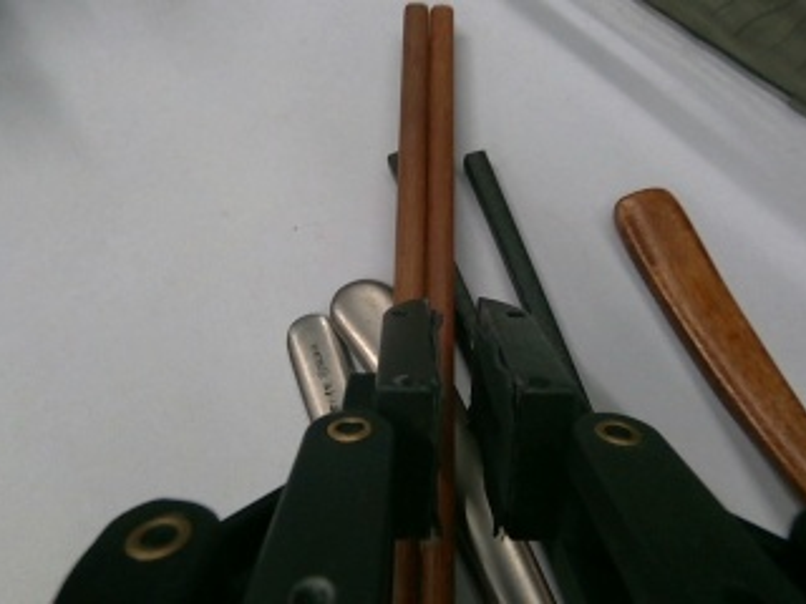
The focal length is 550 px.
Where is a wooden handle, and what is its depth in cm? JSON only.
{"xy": [658, 235], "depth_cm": 13.3}
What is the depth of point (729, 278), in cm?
13.3
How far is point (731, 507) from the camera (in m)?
0.112
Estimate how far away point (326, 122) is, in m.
0.168
